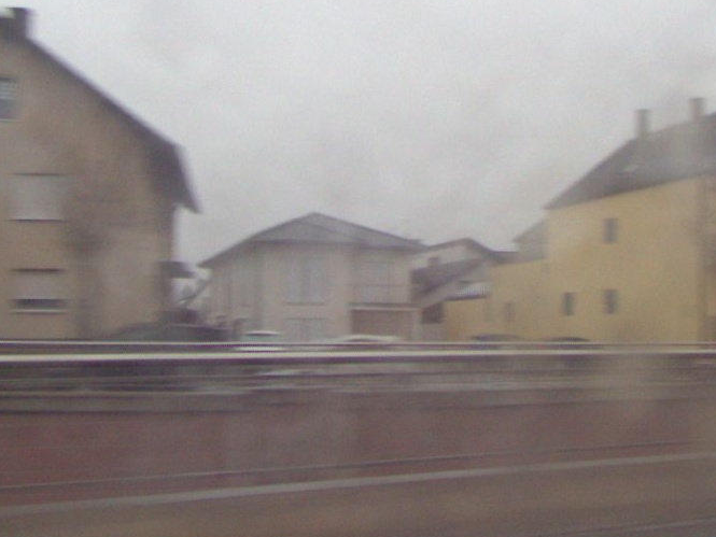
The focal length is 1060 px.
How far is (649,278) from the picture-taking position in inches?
1585

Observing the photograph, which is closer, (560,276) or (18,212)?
(18,212)

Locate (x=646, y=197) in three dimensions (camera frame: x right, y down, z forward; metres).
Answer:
(11.12, -2.61, 40.84)

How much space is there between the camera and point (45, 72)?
103 ft

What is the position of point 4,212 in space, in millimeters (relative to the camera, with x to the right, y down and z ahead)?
(-10277, -1560, 31060)

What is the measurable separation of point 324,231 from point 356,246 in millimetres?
3401

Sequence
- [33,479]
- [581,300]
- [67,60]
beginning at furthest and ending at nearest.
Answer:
1. [581,300]
2. [67,60]
3. [33,479]

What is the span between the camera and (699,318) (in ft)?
122

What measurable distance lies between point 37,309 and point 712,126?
2603cm

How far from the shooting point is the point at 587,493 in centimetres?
621

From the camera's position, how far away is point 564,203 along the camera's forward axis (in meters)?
46.9

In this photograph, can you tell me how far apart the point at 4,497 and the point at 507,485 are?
34.3ft

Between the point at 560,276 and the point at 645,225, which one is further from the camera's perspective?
the point at 560,276

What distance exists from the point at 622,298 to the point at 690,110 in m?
8.18

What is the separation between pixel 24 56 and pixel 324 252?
81.7ft

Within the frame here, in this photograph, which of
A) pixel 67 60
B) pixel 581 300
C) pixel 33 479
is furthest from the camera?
pixel 581 300

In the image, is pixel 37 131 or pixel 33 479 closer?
pixel 33 479

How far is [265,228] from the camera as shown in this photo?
52990 mm

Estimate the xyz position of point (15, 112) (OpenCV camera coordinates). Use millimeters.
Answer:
(-10012, -4368, 31274)

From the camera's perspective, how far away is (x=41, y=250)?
31.1 meters

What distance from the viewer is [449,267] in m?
68.0

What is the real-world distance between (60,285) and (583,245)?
2333 cm

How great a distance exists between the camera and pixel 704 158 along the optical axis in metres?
37.3
